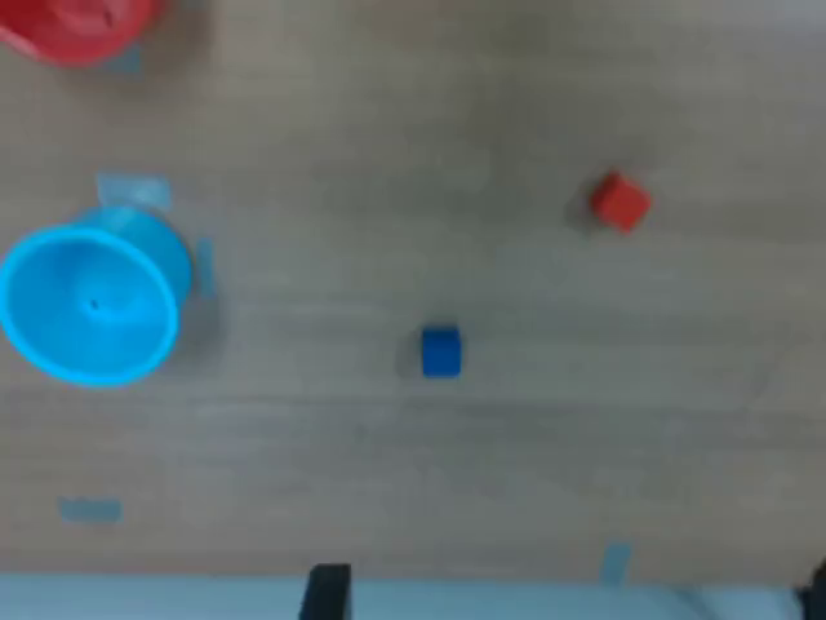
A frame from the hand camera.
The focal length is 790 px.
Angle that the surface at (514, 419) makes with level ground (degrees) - 0 degrees
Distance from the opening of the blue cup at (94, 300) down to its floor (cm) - 7 cm
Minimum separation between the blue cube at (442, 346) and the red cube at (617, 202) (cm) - 12 cm
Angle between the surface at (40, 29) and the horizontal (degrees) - 90 degrees
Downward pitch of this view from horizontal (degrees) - 66 degrees
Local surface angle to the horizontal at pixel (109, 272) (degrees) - 1 degree
